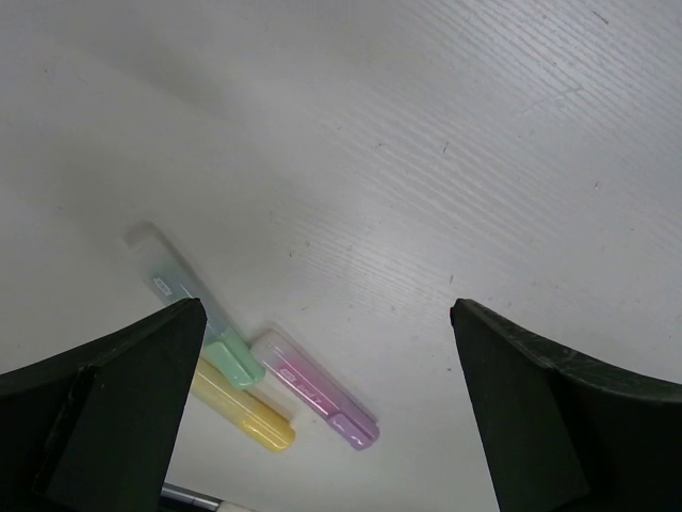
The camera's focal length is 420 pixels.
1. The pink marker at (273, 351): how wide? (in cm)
Something like 2.2 cm.
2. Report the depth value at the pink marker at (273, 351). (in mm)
Its depth is about 269 mm.
